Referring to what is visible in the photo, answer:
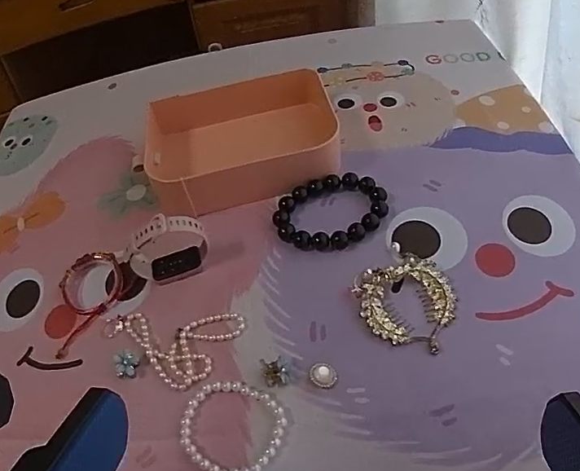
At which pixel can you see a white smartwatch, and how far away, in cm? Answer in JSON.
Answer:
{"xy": [170, 253], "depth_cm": 42.9}

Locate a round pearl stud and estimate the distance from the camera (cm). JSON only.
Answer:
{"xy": [322, 373], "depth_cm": 33.6}

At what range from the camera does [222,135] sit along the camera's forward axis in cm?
51.4

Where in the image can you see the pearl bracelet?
(233, 430)

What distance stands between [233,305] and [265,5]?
869 mm

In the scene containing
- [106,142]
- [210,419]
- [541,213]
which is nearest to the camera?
[210,419]

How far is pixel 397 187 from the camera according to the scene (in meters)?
0.439

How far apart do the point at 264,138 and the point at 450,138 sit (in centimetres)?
18.6

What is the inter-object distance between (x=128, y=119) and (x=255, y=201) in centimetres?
22.8

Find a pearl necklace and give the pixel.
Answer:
[181, 350]

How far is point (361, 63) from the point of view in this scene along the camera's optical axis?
1.875 ft

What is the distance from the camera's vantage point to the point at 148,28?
4.150 feet

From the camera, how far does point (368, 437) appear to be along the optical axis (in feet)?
1.011

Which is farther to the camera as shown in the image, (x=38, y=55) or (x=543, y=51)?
(x=38, y=55)

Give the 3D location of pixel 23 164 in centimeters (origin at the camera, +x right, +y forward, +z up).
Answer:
(-33.0, 55.1, 9.0)

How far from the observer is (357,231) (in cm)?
39.9

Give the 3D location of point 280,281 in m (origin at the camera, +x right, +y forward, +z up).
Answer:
(-0.007, 0.394, -0.036)

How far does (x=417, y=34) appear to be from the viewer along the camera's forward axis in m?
0.605

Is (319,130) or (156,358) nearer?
(156,358)

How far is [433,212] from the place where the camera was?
0.417 m

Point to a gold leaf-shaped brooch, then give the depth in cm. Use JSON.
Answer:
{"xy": [404, 302], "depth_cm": 36.7}

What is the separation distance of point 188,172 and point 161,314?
15.8 centimetres

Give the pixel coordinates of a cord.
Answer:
(93,282)
